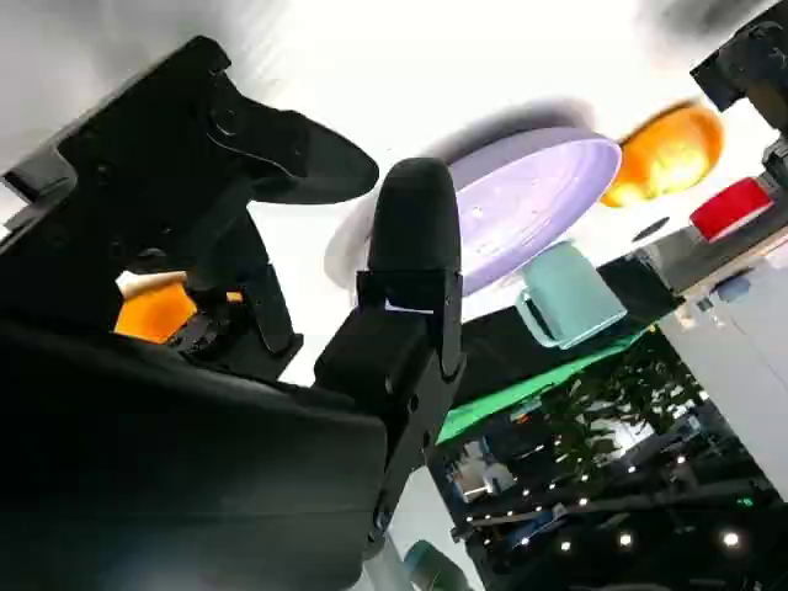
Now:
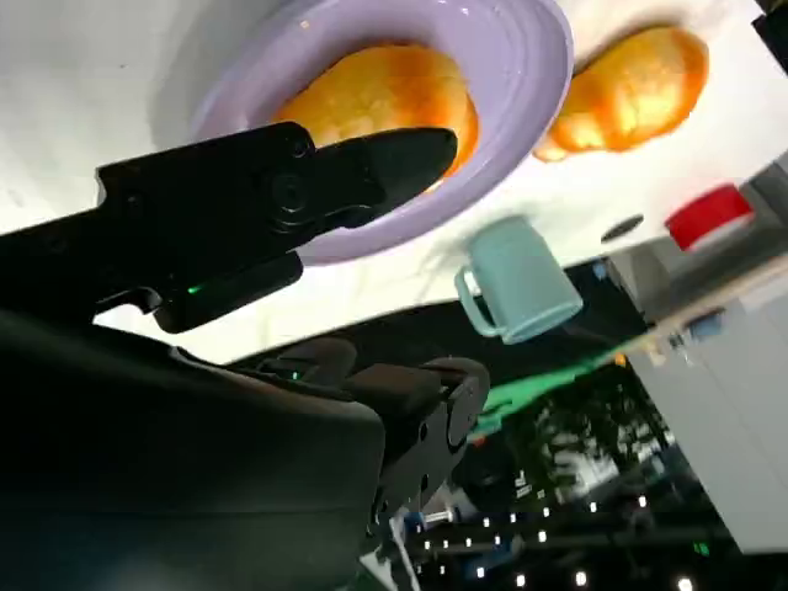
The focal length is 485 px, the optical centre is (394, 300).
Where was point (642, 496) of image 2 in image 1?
[680, 455]
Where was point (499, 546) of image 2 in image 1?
[541, 514]
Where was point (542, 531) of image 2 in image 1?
[582, 496]
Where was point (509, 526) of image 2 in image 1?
[548, 494]
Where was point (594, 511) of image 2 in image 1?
[632, 473]
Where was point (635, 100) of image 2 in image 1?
[667, 171]
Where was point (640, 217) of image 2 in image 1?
[667, 218]
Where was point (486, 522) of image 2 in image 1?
[526, 492]
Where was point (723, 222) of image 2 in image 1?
[743, 214]
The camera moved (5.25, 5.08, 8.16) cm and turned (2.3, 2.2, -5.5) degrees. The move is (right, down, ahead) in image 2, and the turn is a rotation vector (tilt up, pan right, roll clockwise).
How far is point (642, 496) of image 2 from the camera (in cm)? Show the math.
Same point in image 1: (680, 455)
Lens distortion: small
With the camera's turn undone = (680, 455) rotated by (-2.3, -2.2, 5.5) degrees = (643, 499)
Shift in y = 499 - 496 = 3 px, too small to triangulate
Depth ≈ 340.7 cm
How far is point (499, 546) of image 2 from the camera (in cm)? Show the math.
Same point in image 1: (541, 514)
Lens distortion: small
With the camera's turn undone = (541, 514) rotated by (-2.3, -2.2, 5.5) degrees = (501, 548)
Shift in x = 501 - 499 = 2 px, too small to triangulate
Depth ≈ 397.4 cm
